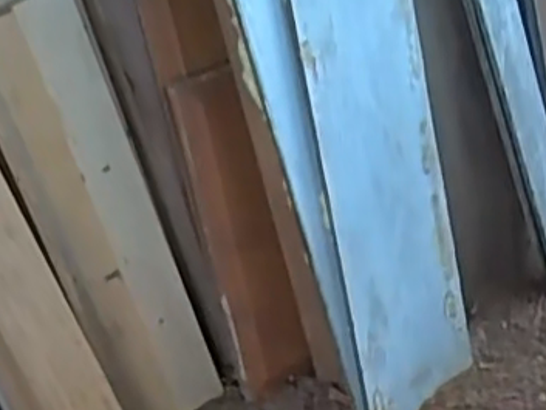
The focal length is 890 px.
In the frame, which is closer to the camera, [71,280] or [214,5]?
[214,5]

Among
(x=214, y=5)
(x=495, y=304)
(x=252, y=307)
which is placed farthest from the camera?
(x=495, y=304)

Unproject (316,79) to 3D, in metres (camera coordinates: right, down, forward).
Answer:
(0.061, -0.179, 1.268)

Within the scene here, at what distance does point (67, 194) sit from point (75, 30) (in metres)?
0.24

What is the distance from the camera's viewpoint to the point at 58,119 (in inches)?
50.36

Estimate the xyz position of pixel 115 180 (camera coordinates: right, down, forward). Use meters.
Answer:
(-0.246, -0.039, 1.371)

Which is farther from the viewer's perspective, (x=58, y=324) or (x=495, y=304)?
(x=495, y=304)

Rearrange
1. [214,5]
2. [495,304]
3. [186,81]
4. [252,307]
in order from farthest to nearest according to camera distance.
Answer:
[495,304], [252,307], [186,81], [214,5]

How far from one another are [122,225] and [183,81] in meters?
0.25

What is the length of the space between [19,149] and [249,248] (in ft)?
1.34

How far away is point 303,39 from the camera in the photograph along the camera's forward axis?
1.22 meters

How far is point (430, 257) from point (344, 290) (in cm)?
21.1

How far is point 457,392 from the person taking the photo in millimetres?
1580

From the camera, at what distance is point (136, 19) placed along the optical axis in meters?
1.30

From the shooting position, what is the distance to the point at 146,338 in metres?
1.48

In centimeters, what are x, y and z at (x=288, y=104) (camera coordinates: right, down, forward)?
(2.2, -14.1, 124.9)

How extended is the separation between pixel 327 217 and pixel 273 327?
0.916ft

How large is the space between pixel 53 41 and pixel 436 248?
0.75 metres

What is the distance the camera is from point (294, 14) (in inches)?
47.39

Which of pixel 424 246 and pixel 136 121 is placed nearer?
pixel 136 121

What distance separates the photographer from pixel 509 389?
1626mm

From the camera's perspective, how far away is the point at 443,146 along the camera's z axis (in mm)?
1587

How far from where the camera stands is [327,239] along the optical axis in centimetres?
138.7
